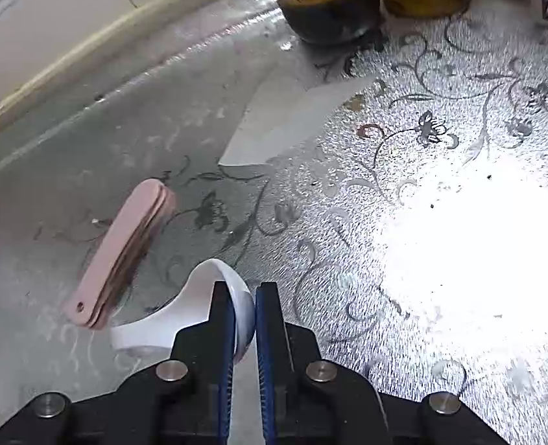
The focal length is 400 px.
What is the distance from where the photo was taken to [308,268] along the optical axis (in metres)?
0.18

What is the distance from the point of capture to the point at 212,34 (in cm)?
28.3

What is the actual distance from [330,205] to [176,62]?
0.616ft

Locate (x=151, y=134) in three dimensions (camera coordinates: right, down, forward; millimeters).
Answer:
(-87, -62, 270)

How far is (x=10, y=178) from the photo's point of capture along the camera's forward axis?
333 millimetres

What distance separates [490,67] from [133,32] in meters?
0.26

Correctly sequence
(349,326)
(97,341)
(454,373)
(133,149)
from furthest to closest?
(133,149) > (97,341) > (349,326) > (454,373)

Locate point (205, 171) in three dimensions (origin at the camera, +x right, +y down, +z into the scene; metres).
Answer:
(-0.040, -0.030, 0.233)

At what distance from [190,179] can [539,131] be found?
19.8cm

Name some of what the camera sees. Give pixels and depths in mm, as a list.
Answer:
- silvery counter (525,133): 167 mm
- white ceramic spoon (172,318): 162 mm

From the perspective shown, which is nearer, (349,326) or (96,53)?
(349,326)

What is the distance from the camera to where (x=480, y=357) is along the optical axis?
0.451 ft

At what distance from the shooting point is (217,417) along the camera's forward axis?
2.73 inches

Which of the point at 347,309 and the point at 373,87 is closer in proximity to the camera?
the point at 347,309

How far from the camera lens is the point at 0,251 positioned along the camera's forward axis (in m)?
0.29

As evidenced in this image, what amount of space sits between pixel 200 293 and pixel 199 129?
13.1cm

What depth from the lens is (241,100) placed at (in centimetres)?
25.0

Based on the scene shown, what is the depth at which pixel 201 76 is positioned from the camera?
10.93 inches
